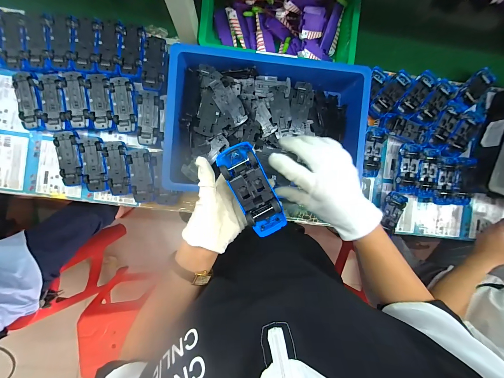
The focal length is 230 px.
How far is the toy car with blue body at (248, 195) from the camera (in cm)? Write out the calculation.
Opposite edges: (230, 147), (273, 233)
Actual size ≈ 13.5 cm
Apparent size = √((273 − 230)² + (233 − 147)²) = 96 px
Distance = focal length × actual size ÷ apparent size = 230 × 13.5 ÷ 96 = 32.3 cm
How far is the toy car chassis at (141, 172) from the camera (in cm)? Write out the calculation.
Opposite edges: (138, 149), (142, 202)
Actual size ≈ 13.5 cm
Apparent size = √((142 − 138)² + (202 − 149)²) = 53 px
Distance = focal length × actual size ÷ apparent size = 230 × 13.5 ÷ 53 = 58.6 cm
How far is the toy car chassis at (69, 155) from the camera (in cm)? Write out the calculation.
Opposite edges: (64, 131), (72, 186)
Actual size ≈ 13.7 cm
Apparent size = √((72 − 64)² + (186 − 131)²) = 56 px
Distance = focal length × actual size ÷ apparent size = 230 × 13.7 ÷ 56 = 56.3 cm
